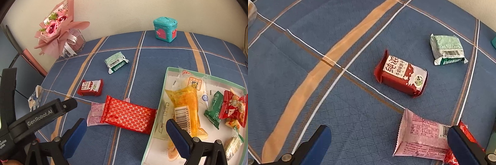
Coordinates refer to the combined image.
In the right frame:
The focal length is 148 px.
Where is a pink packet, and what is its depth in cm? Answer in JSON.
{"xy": [420, 137], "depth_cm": 16.8}
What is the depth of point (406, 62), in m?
0.218
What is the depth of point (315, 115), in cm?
18.4
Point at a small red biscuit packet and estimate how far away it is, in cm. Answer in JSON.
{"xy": [401, 77], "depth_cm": 20.6}
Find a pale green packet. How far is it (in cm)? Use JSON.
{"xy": [448, 48], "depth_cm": 24.8}
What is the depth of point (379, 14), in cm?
28.4
